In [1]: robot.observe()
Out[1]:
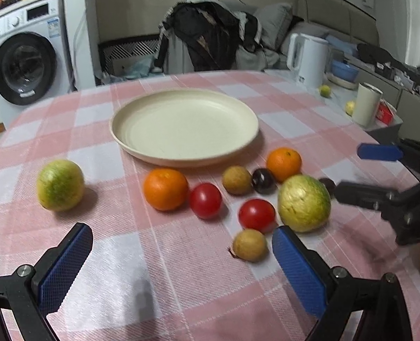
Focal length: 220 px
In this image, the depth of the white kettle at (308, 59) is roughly 822 millimeters.
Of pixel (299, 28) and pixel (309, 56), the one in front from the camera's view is pixel (309, 56).
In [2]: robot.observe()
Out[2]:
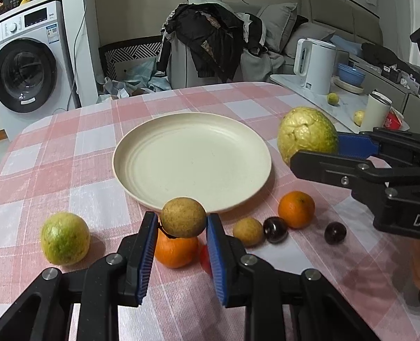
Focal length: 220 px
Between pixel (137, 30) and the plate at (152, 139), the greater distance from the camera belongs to pixel (137, 30).
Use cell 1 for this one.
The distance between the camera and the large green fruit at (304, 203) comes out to 156 millimeters.
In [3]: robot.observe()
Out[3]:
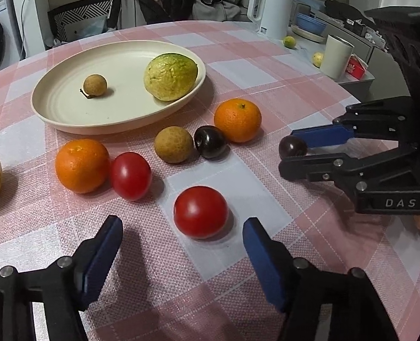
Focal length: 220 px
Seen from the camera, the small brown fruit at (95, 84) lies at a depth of 182 millimeters.
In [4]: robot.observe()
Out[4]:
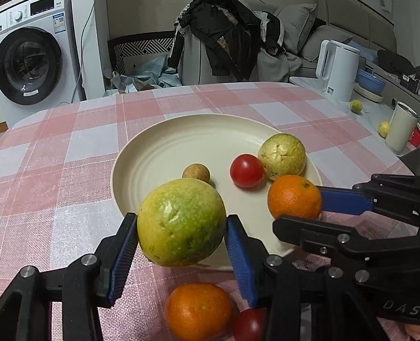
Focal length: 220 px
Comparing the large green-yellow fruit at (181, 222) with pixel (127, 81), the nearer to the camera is the large green-yellow fruit at (181, 222).
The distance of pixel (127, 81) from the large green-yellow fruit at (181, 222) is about 1410 millimeters.
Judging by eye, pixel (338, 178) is 235 millimeters from the camera.
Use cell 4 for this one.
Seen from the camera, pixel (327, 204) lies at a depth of 141 millimeters.
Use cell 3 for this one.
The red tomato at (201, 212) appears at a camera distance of 112 millimeters.
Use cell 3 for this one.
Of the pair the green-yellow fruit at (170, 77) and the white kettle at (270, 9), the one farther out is the white kettle.
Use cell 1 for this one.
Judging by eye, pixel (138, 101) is 320 millimeters from the camera.
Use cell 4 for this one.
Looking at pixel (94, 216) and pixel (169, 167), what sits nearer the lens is pixel (94, 216).
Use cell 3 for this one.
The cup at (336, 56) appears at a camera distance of 510 millimeters.
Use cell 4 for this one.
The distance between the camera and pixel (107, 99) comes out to 356 millimeters.
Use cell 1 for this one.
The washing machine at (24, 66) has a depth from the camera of 908 millimeters.
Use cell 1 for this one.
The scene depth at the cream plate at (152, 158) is 219 millimeters.
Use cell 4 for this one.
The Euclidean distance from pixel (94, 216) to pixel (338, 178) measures 275 millimeters.
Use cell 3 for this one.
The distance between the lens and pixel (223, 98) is 227 millimeters.
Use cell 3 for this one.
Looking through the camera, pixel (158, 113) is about 164 millimeters away.
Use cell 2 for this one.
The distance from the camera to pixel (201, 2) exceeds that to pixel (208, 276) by 819 millimeters.
